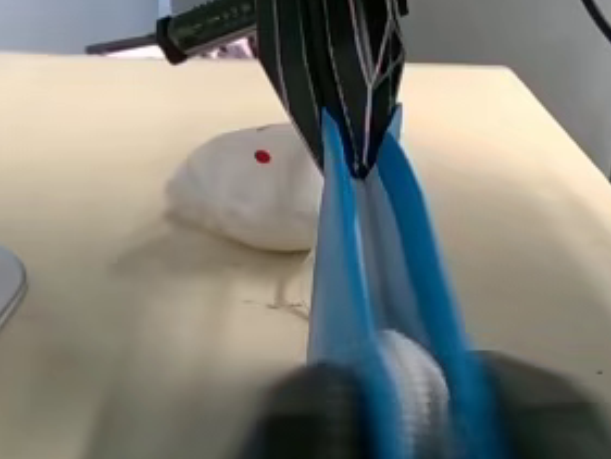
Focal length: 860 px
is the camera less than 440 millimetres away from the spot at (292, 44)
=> yes
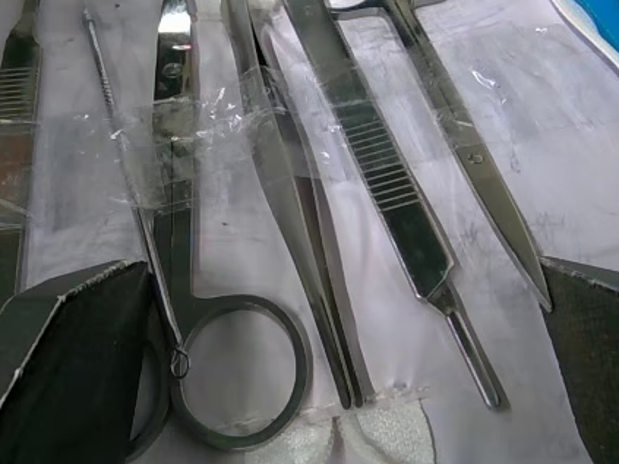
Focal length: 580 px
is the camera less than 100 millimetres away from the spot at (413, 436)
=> yes
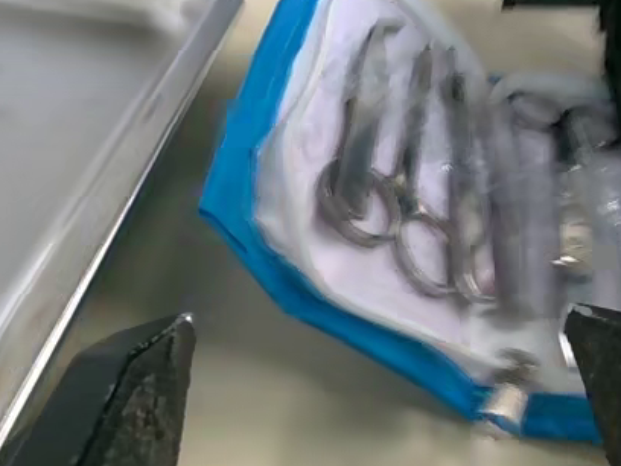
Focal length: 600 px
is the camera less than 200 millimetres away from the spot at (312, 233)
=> yes
